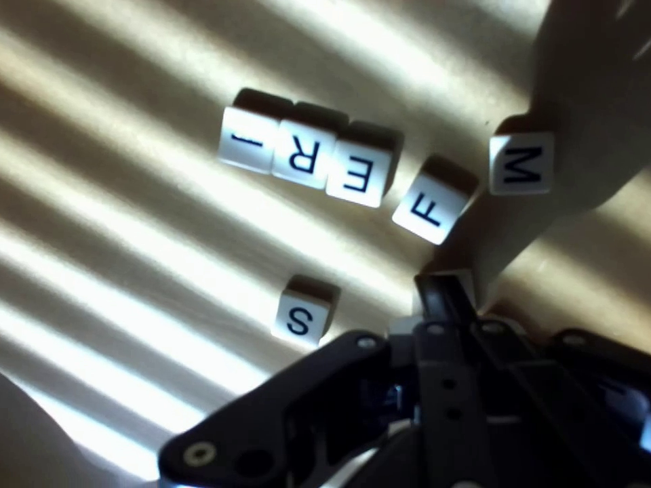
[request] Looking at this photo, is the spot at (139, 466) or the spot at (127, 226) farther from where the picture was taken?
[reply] The spot at (139, 466) sits farther back.
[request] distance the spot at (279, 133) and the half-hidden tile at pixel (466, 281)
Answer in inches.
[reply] It's about 3.1 inches.
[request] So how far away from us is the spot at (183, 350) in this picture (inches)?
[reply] 7.9 inches, roughly.
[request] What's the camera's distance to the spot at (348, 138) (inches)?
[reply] That's 6.2 inches.
